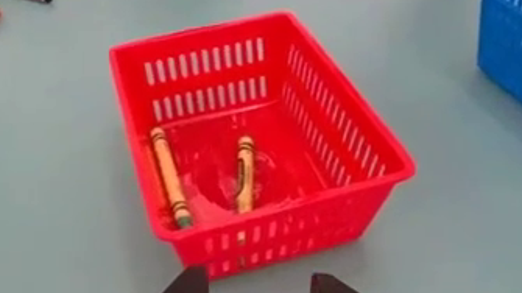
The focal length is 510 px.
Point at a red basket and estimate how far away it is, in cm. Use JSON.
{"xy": [254, 130], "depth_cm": 32.2}
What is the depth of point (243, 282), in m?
0.249
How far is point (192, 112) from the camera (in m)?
0.328
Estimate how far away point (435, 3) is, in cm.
41.8
